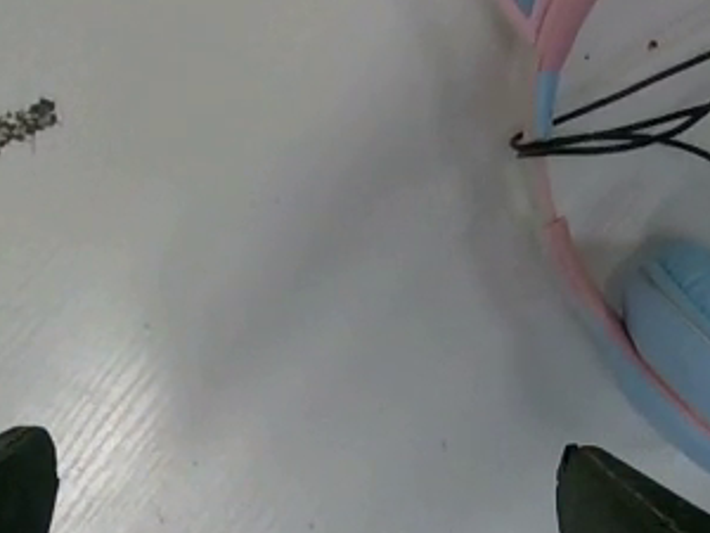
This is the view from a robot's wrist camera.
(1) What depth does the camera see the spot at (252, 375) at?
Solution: Around 344 mm.
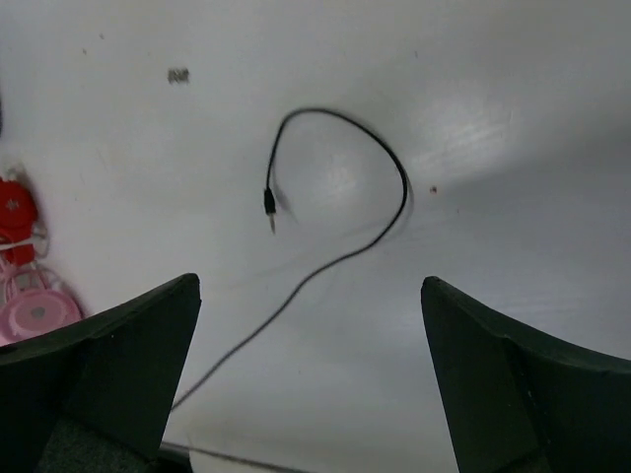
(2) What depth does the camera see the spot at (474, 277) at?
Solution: Around 228 mm.
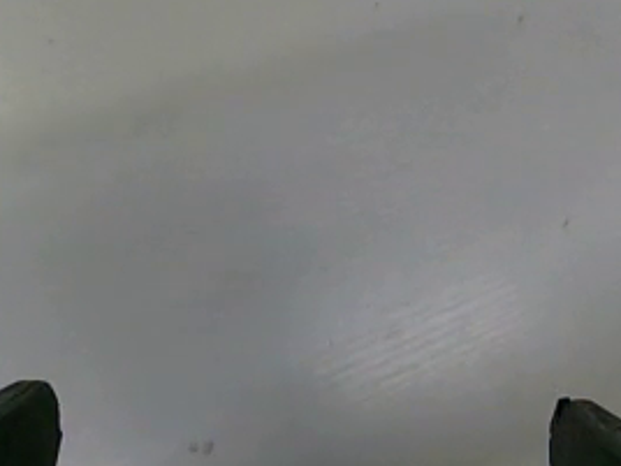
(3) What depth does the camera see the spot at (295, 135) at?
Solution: Around 317 mm.
